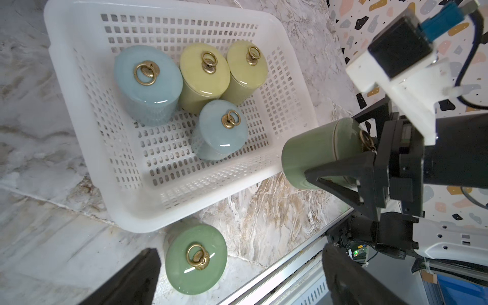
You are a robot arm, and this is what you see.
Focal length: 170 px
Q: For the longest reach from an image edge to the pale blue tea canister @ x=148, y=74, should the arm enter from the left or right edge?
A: Right.
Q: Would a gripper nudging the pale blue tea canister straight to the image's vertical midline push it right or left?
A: Right.
